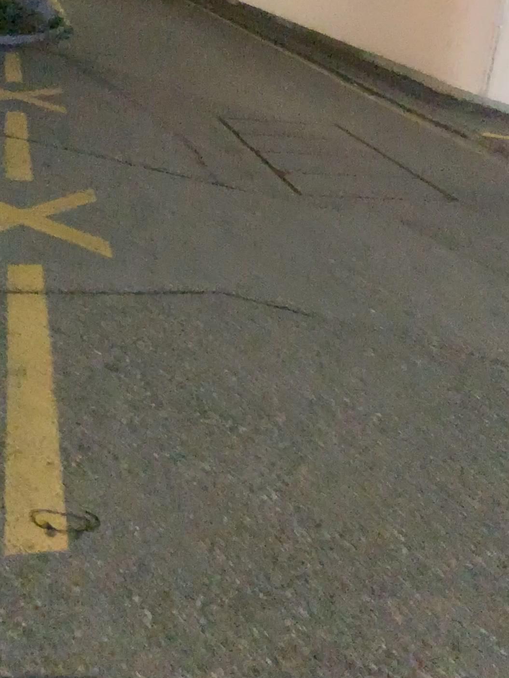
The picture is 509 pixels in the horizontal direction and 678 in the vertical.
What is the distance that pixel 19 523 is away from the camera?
1976mm

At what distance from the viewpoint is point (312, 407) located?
8.80 ft

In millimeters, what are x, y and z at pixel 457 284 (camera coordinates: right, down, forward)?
(1034, -278, 3913)

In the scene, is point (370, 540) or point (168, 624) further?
point (370, 540)

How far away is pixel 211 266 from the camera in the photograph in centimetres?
366

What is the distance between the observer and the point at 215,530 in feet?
6.77

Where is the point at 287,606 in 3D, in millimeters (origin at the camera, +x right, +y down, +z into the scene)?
(78, 634, 1860)

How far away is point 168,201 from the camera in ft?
14.4

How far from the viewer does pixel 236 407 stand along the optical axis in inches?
103

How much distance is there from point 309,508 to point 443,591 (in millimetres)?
422

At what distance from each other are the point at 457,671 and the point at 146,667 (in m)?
0.69

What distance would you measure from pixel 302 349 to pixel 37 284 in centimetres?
114

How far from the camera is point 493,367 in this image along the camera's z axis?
3.16 meters

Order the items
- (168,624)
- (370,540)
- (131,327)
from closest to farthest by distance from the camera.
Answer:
1. (168,624)
2. (370,540)
3. (131,327)

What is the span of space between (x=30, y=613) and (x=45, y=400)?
0.87 metres

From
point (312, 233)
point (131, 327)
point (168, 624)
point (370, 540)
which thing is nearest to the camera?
point (168, 624)

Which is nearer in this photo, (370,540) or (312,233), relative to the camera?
(370,540)

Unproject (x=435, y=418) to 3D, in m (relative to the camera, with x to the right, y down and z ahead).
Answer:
(0.64, 0.28, 2.74)

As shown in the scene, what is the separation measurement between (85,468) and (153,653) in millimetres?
663

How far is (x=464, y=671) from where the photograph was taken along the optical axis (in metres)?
1.77

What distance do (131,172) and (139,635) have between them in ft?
11.6

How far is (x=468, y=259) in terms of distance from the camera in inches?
168

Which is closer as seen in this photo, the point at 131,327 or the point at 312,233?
the point at 131,327
